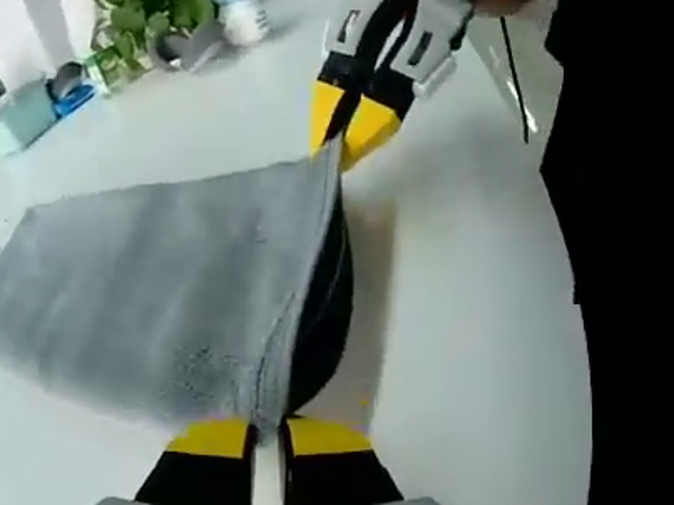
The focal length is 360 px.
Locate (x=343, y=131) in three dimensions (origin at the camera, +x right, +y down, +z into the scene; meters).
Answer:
(0.005, -0.070, 0.199)

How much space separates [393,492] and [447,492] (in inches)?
2.83

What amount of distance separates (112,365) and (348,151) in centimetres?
17.5

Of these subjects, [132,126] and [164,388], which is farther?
[132,126]

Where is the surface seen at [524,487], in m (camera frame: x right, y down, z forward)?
(0.083, 0.095, 0.108)

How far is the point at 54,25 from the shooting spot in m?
1.868

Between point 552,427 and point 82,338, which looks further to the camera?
point 82,338

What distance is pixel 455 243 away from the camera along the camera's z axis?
0.202m

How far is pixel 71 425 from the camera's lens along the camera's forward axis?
13.8 cm

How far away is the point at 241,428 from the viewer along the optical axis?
92 mm

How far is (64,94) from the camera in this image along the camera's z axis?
0.594 metres

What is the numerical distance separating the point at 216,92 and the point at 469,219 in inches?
15.25

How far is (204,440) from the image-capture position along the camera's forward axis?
82 millimetres

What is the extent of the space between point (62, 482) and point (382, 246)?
22.9 cm

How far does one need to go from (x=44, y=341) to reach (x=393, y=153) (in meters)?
0.287

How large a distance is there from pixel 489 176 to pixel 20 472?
0.371 metres

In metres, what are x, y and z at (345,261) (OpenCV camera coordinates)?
(0.004, 0.005, 0.187)

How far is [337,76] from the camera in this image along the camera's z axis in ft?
0.622

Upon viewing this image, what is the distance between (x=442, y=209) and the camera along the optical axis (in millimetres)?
222

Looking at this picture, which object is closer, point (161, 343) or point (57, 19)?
point (161, 343)

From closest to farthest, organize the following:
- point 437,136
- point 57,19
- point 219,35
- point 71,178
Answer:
point 437,136, point 71,178, point 219,35, point 57,19

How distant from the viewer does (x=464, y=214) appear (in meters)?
0.217

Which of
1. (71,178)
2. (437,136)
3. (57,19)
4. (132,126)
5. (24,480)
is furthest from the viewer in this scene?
(57,19)
